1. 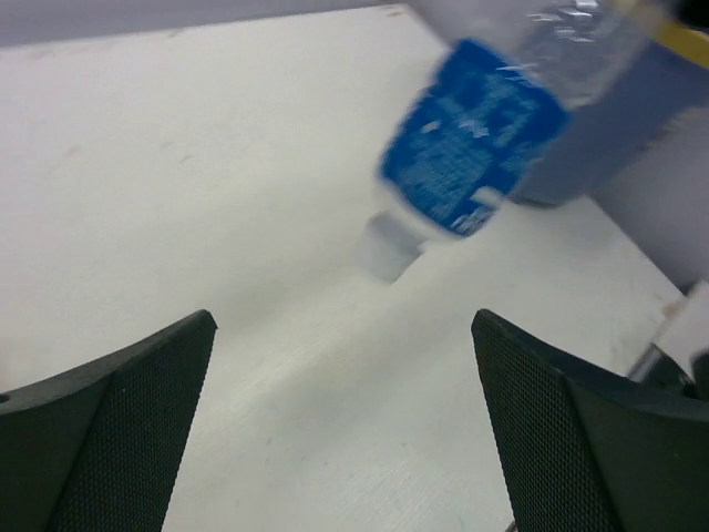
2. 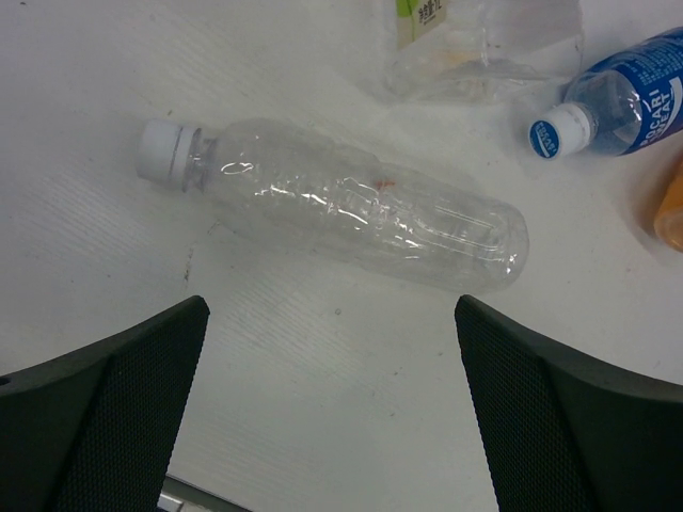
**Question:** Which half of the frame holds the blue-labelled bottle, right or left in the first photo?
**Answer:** right

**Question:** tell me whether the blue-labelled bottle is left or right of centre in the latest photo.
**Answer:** right

